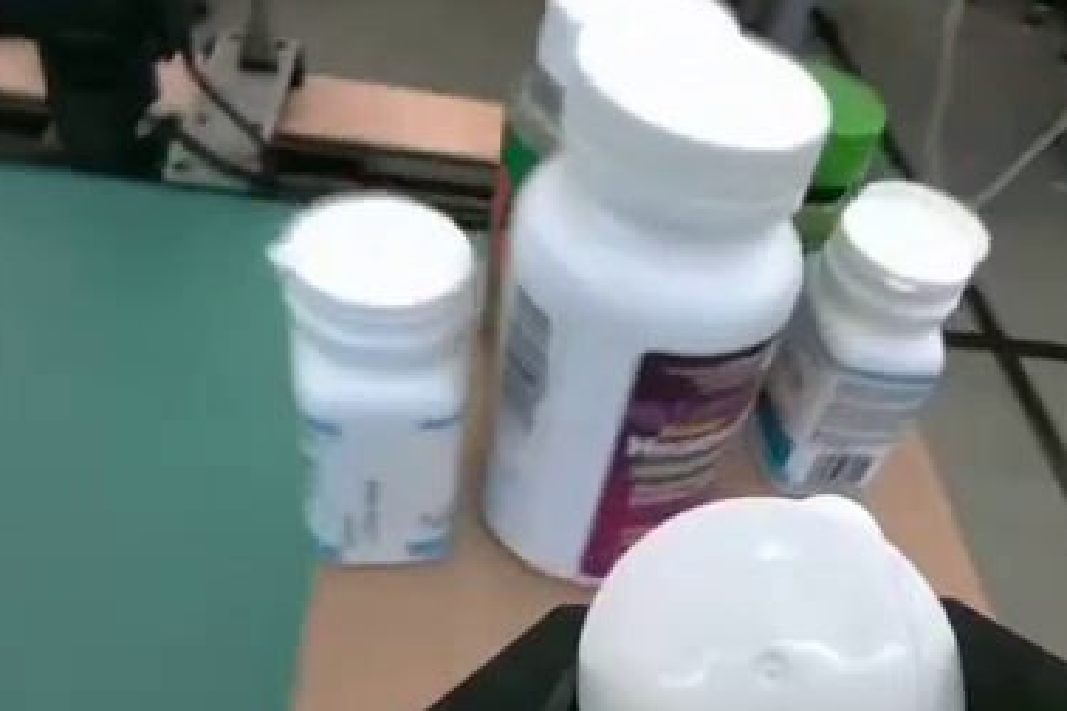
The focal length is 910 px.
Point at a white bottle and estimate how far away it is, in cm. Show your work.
Location: (653, 260)
Endpoints: (509, 283), (779, 329)
Size in the image = √((779 − 509)² + (329 − 283)²) = 274 px
True size ≈ 5.7 cm
Depth = focal length × true size / size in the image = 910 × 5.7 / 274 = 18.9 cm
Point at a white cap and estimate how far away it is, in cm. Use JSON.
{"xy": [766, 661], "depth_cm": 9.1}
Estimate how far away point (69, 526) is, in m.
0.38
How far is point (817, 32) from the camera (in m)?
3.21
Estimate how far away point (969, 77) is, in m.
3.27
